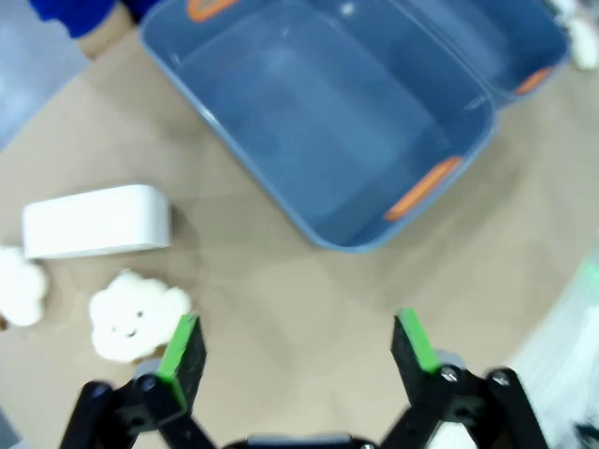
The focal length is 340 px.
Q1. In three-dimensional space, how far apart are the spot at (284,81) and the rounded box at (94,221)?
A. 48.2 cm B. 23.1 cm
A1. B. 23.1 cm

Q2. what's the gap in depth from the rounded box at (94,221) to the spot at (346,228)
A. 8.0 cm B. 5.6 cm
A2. A. 8.0 cm

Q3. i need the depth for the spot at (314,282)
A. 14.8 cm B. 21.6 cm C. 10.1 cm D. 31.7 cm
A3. D. 31.7 cm

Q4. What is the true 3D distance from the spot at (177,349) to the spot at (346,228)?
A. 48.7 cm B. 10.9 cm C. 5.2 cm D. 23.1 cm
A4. D. 23.1 cm

